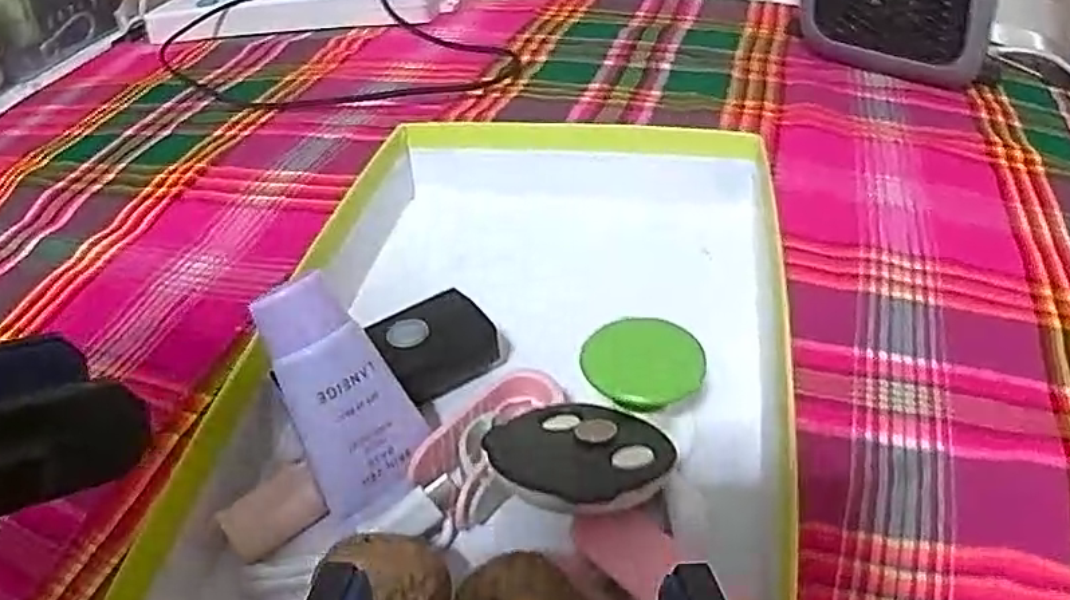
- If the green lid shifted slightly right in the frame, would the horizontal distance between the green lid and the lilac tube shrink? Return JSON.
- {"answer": "no"}
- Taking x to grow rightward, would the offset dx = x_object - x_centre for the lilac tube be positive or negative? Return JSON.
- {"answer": "negative"}
